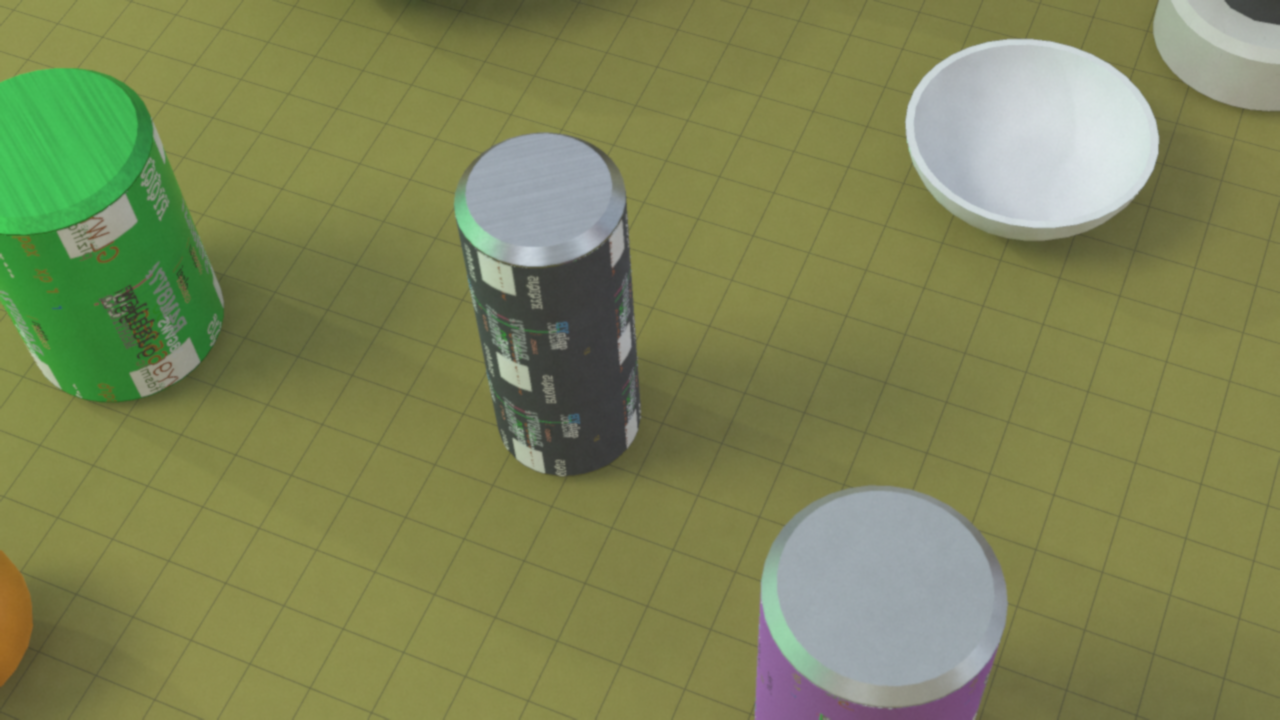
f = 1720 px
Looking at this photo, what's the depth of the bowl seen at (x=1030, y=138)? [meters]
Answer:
roughly 0.701 metres
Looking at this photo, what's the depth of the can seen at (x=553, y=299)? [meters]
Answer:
roughly 0.531 metres
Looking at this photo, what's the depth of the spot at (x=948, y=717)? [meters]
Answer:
roughly 0.464 metres
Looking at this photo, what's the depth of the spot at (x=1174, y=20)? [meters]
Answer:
roughly 0.705 metres
